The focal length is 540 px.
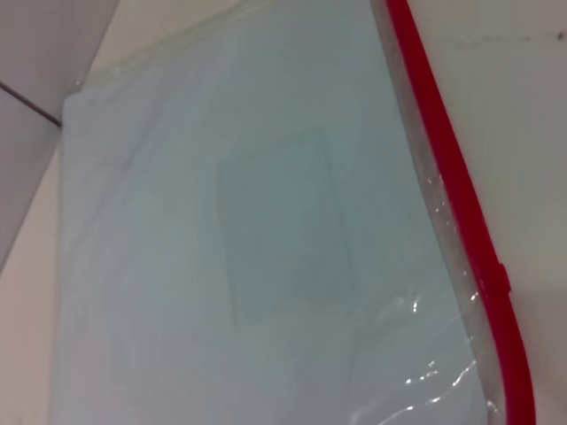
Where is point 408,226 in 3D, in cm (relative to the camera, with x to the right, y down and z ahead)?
(5.5, 0.5, 22.8)

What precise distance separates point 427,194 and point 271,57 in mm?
126

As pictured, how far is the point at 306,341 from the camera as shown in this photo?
0.23 m

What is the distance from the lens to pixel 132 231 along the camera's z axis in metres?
0.30

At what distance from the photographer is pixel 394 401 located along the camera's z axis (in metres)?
0.20

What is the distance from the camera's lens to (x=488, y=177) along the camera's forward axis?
0.731 ft

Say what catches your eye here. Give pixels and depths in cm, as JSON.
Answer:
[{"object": "zipper", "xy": [461, 204], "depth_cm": 22.3}, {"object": "bag", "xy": [267, 249], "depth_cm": 25.5}]

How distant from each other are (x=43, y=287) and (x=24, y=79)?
12.8 cm

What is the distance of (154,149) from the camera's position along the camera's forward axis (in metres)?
0.32

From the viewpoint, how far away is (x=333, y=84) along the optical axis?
0.28 meters

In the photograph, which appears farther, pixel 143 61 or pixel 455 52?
pixel 143 61

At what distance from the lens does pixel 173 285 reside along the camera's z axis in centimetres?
27.1

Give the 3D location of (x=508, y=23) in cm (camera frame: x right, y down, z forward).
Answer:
(10.4, -8.7, 24.7)

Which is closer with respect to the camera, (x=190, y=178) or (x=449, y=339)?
(x=449, y=339)

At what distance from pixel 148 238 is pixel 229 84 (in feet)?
0.32

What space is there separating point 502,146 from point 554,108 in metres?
0.03

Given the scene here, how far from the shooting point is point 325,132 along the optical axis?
0.27 meters

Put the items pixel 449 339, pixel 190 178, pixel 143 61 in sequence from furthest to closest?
pixel 143 61, pixel 190 178, pixel 449 339
